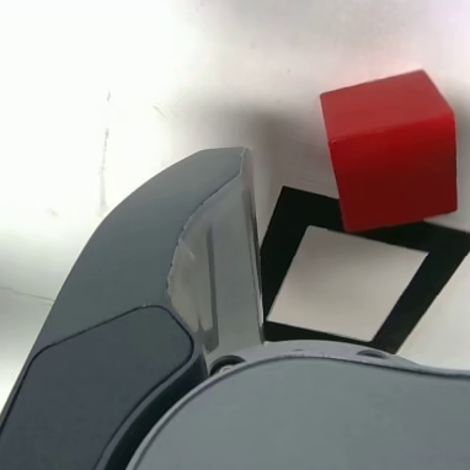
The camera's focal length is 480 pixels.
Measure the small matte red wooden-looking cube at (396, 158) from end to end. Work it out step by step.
Real span ≈ 5.3 cm
Edges: (381, 80), (408, 221)
Span in pixels = √((408 - 381)² + (221 - 80)²) = 144 px
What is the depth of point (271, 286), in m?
0.251
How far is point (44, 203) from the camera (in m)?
0.227
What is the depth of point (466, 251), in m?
0.231
